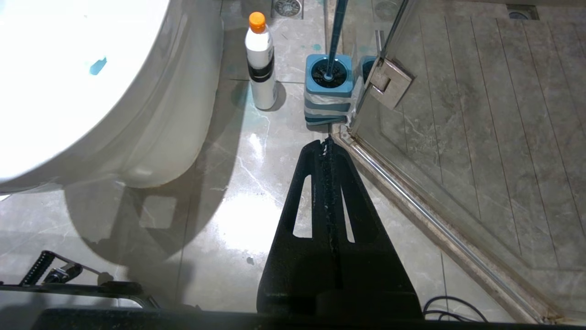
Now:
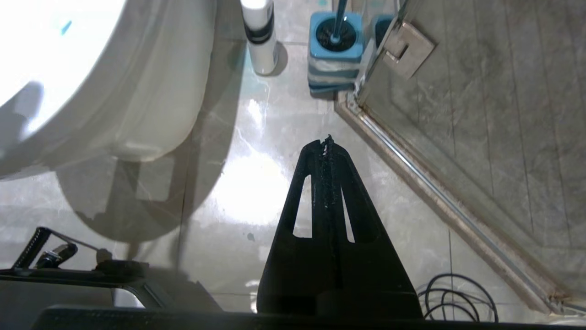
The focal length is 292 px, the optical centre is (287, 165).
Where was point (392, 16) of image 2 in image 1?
[376, 56]
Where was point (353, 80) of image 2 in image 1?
[345, 113]
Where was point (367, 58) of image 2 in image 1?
[357, 93]
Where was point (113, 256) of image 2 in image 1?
[114, 279]
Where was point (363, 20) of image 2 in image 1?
[353, 61]
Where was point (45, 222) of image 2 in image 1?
[50, 246]
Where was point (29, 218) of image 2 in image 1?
[34, 242]
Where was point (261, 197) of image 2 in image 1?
[260, 222]
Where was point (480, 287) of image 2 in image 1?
[475, 309]
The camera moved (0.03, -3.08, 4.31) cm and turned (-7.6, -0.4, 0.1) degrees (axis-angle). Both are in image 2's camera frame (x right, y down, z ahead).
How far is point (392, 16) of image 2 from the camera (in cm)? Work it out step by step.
Match in image 1: (376, 56)
Lens distortion: small
With the camera's turn undone = (376, 56) rotated by (7.6, 0.4, -0.1) degrees = (384, 9)
Shift in x = 384 - 392 = -8 px, too small to triangulate
Depth by eye ≈ 38.8 cm
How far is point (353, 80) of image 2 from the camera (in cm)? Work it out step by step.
Match in image 1: (345, 113)
Lens distortion: small
With the camera's turn undone = (345, 113) rotated by (7.6, 0.4, -0.1) degrees = (349, 72)
Shift in y = 72 - 80 = -8 px, too small to triangulate
Depth by eye ≈ 61.5 cm
